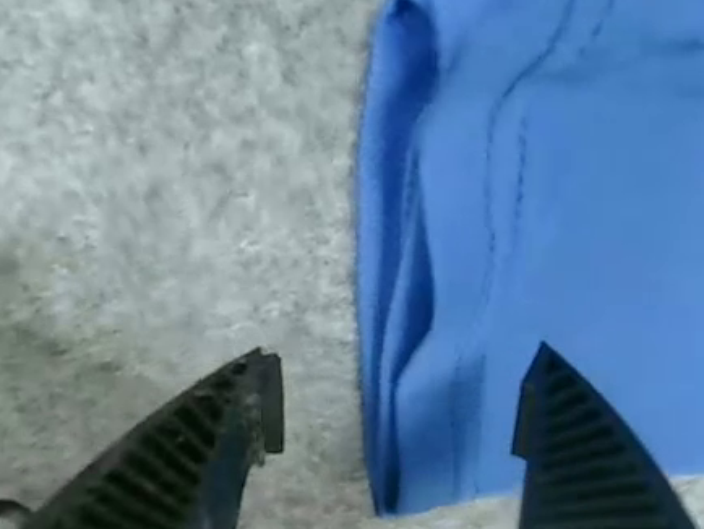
depth reading for pixel column 698, row 325 - 151 mm
pixel column 31, row 382 depth - 125 mm
pixel column 161, row 12 range from camera - 102 mm
pixel column 445, row 203 depth estimate - 126 mm
farther of pixel column 404, row 427 and pixel column 218, row 447 - pixel column 404, row 427
pixel column 451, row 193 range from camera - 125 mm
